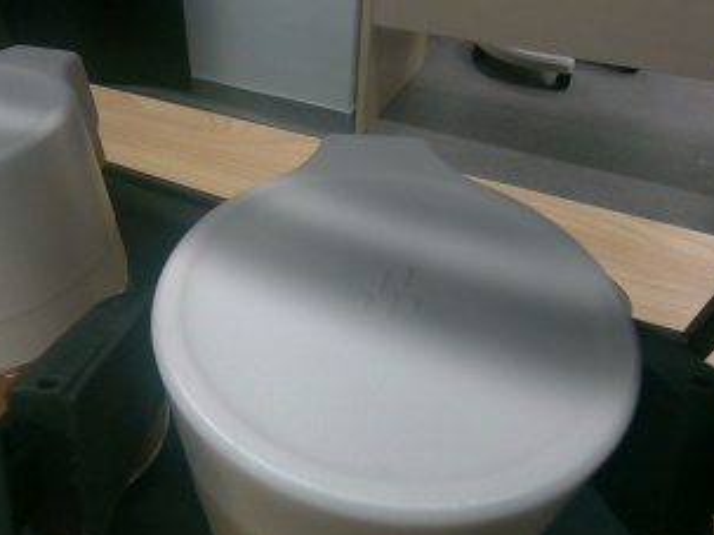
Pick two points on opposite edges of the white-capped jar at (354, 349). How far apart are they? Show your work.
True span ≈ 6.1 cm
Edges: (154, 349), (637, 349)
Span in the image = 637 - 154 = 483 px
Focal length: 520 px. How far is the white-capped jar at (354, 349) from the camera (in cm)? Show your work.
Distance from the camera = focal length × true span / span in the image = 520 × 6.1 / 483 = 6.6 cm
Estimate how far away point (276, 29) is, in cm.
155.9
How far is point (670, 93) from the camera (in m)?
1.79
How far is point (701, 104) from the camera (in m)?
1.73
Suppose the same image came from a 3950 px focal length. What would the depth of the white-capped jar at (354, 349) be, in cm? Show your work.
Distance from the camera = focal length × true span / span in the image = 3950 × 6.1 / 483 = 49.9 cm
